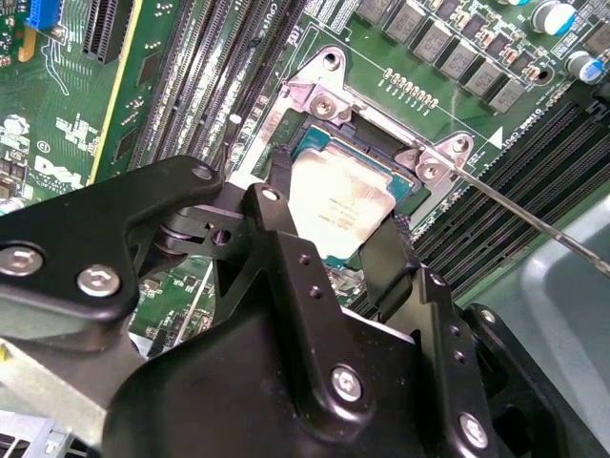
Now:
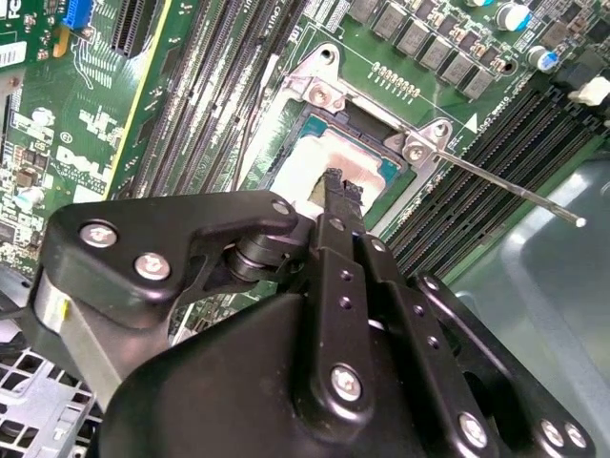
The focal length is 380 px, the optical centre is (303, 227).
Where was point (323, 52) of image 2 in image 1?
[327, 57]
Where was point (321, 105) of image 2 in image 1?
[324, 117]
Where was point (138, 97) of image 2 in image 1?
[111, 111]
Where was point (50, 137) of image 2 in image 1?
[27, 146]
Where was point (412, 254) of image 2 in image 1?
hidden
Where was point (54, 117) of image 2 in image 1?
[29, 125]
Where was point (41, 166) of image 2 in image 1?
[19, 177]
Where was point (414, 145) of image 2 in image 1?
[429, 163]
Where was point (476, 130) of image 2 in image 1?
[500, 145]
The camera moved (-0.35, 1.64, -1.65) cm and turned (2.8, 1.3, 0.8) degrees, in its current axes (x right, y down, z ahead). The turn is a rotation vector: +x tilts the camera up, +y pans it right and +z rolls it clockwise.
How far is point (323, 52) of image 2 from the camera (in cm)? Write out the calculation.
Match in image 1: (327, 57)
Lens distortion: small
Corrected for the turn = (327, 57) rotated by (-2.8, -1.3, -0.8) degrees = (316, 79)
Shift in y = 79 - 52 = 27 px
Pixels from centre = 79 - 227 = -148 px
Depth = (focal length · move down - pixels from centre · move ahead) / shift = (380 · 1.64 - (-148) · (-1.65)) / 27 = (623.2 - 244.2) / 27 = 379 / 27 = 14.0 cm
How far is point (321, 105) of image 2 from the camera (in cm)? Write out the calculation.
Match in image 1: (324, 117)
Lens distortion: small
Corrected for the turn = (324, 117) rotated by (-2.8, -1.3, -0.8) degrees = (314, 137)
Shift in y = 137 - 105 = 32 px
Pixels from centre = 137 - 227 = -90 px
Depth = (focal length · move down - pixels from centre · move ahead) / shift = (380 · 1.64 - (-90) · (-1.65)) / 32 = (623.2 - 148.5) / 32 = 474.7 / 32 = 14.8 cm
